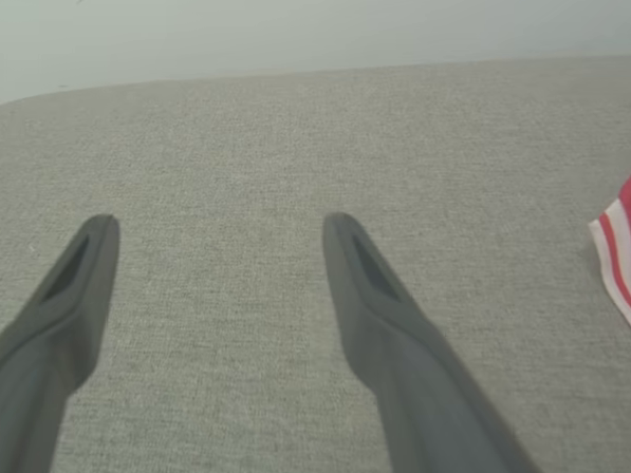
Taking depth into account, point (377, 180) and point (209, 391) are 15.3 cm apart.
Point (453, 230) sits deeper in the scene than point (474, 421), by 19.6 cm.
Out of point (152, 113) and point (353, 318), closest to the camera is point (353, 318).
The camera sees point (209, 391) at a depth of 20.4 cm.
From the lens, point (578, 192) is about 28.2 cm away.
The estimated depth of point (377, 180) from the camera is 29.9 cm.
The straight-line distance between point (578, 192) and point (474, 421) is 24.7 cm.
